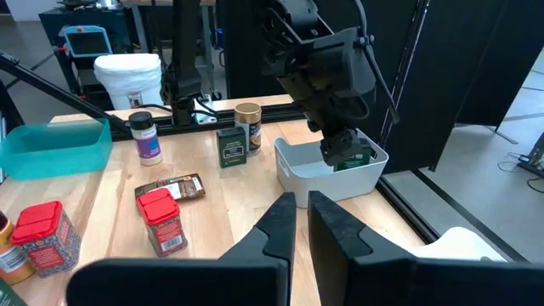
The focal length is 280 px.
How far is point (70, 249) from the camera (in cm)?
39.3
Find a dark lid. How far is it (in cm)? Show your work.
Location: (140, 119)
Opposite edges: (130, 123), (151, 118)
Size in the image = sqrt((151 - 130)**2 + (123 - 118)**2) = 22 px
Physical size ~ 4.1 cm
Distance = focal length * physical size / size in the image = 280 * 4.1 / 22 = 52.2 cm
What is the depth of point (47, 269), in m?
0.377
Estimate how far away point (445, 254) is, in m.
0.374
